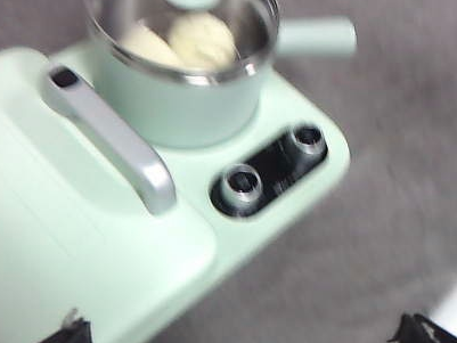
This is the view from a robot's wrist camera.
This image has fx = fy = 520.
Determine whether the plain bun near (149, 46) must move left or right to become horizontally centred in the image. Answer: Right.
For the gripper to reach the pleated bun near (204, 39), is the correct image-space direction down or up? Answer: Up.
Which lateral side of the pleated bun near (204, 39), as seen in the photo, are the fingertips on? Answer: Right.
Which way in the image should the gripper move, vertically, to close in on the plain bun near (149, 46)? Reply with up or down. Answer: Up.
